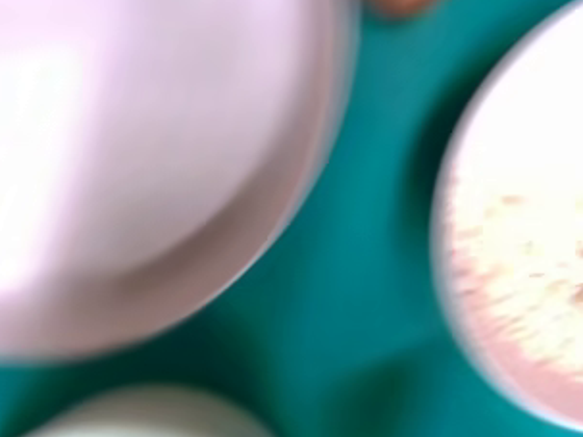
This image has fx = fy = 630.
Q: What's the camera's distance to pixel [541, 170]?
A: 17.2 centimetres, roughly.
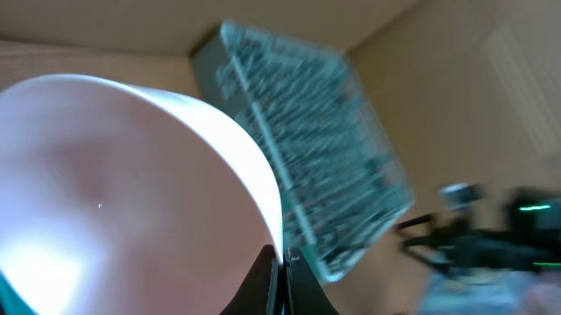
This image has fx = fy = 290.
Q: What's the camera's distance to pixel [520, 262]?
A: 40.4 centimetres, roughly.
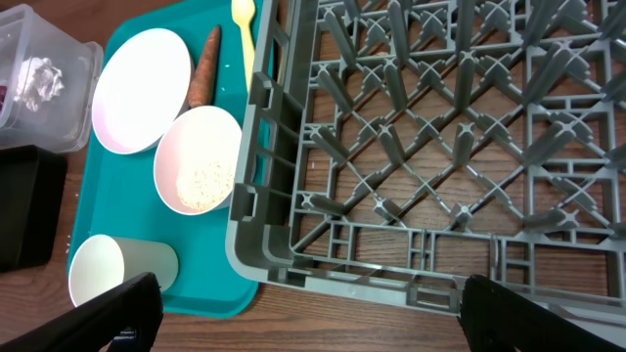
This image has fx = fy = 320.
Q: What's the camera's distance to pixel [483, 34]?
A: 28.7 centimetres, roughly.
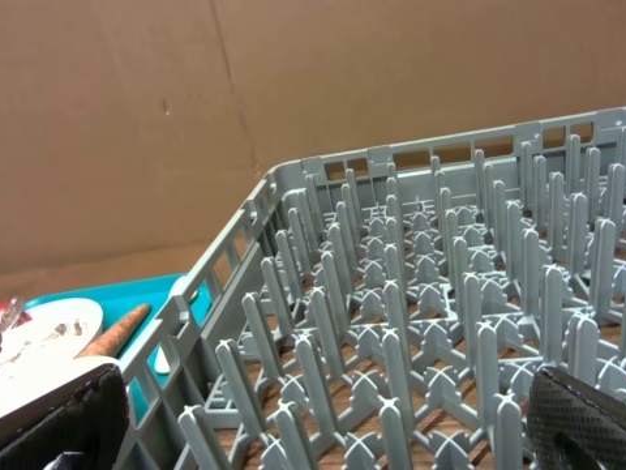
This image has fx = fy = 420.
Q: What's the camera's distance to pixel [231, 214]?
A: 64.9 centimetres, roughly.
